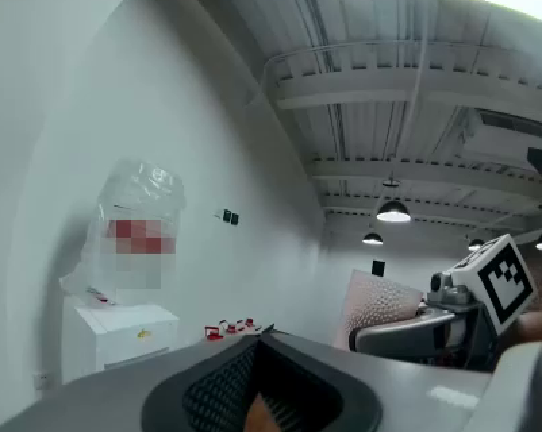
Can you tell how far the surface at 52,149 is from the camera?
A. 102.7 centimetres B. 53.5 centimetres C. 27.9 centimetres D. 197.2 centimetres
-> B.
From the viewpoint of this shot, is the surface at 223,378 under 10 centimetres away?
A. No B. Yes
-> B.
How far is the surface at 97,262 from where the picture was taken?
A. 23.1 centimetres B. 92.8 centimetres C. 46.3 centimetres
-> C.
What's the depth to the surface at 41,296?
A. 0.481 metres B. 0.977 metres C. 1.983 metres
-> A.
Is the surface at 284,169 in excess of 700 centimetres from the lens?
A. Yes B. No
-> B.
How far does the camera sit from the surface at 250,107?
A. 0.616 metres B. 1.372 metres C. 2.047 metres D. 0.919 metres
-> C.
